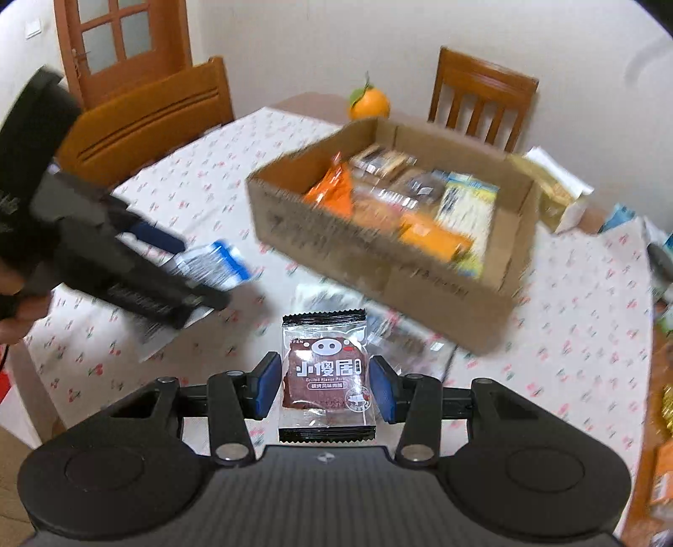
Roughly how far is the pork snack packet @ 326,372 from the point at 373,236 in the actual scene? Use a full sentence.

Measured point to point, the pork snack packet @ 326,372 and the point at 373,236 are 12.0 cm apart.

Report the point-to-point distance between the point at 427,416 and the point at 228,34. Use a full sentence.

The actual distance between the point at 427,416 and the point at 228,34 is close to 201.8 cm.

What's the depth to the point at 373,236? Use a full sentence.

In camera coordinates, the point at 373,236 has a depth of 22.5 cm.

